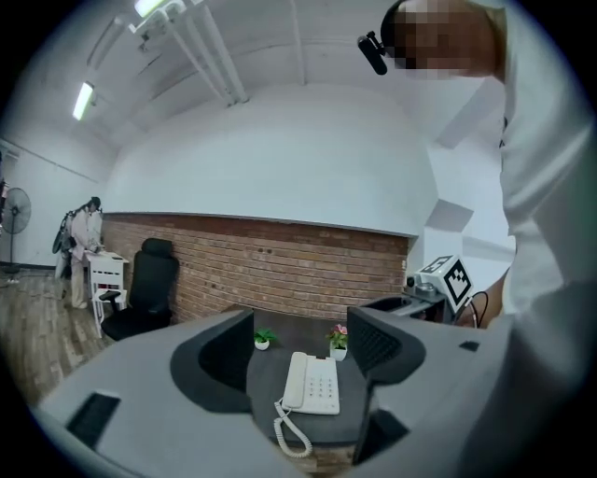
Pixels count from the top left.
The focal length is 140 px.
The picture puts the surface at [328, 311] at a depth of 948 millimeters.
distance from the surface at [208, 162] to the surface at [248, 193] is roughly 593 millimeters
The surface at [181, 214] appears at a camera distance of 1079 millimeters.
The real-world distance between the surface at [270, 243] and the surface at [201, 305] is approximately 876 millimeters.
